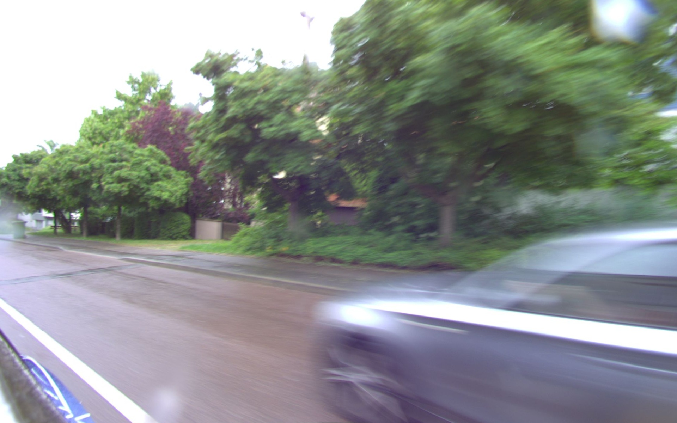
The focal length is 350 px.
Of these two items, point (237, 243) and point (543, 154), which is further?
point (237, 243)

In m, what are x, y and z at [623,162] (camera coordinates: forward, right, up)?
(8.81, 7.28, 1.16)

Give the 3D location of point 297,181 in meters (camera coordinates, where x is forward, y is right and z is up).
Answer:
(11.34, -1.17, 0.91)

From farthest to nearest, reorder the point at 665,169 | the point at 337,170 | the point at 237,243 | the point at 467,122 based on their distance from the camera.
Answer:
1. the point at 237,243
2. the point at 337,170
3. the point at 665,169
4. the point at 467,122

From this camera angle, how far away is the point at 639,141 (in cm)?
831

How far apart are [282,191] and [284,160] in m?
2.94

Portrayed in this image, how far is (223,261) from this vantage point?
1008cm

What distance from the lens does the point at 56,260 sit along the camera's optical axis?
495 inches

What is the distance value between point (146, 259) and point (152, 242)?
26.4 ft

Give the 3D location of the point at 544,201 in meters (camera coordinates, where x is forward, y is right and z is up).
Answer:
(9.57, 5.74, 0.23)

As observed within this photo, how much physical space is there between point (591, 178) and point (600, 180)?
0.20m

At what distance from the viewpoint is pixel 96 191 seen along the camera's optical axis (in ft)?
53.5

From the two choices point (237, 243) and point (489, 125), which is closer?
point (489, 125)

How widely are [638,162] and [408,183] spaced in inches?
209

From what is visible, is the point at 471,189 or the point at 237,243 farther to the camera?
the point at 237,243

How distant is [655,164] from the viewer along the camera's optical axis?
8074 millimetres

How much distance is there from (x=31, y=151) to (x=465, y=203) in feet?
111

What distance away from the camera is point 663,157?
7.93 meters

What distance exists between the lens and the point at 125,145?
2306 cm

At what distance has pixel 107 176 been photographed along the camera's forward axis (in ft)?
54.5

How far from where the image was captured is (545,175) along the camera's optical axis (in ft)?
22.9

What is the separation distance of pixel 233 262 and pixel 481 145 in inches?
278

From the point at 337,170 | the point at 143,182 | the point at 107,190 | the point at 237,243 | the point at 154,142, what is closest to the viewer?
the point at 337,170
